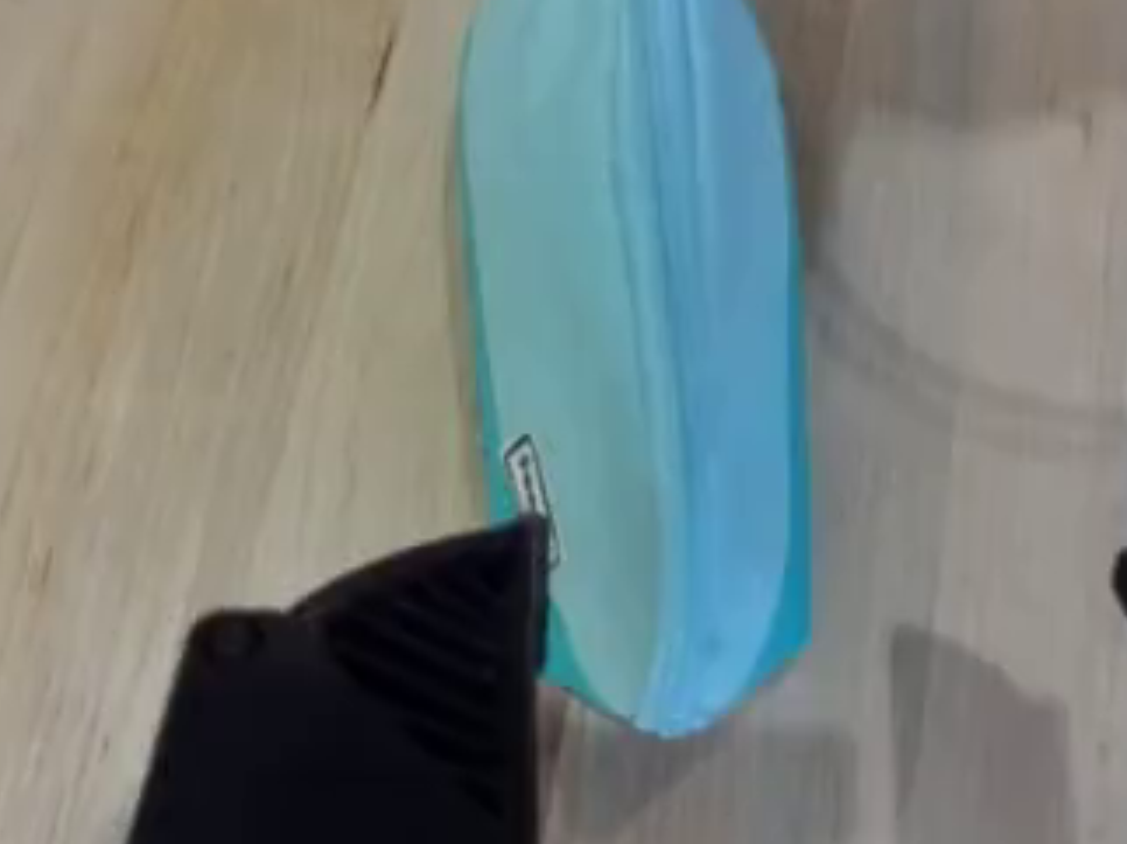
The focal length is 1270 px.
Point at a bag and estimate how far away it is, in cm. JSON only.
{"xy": [624, 176], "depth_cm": 28.1}
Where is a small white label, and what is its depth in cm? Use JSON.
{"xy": [526, 471], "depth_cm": 30.9}
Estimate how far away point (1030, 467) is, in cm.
35.6
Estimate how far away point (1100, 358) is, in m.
0.37
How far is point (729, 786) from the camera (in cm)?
32.3
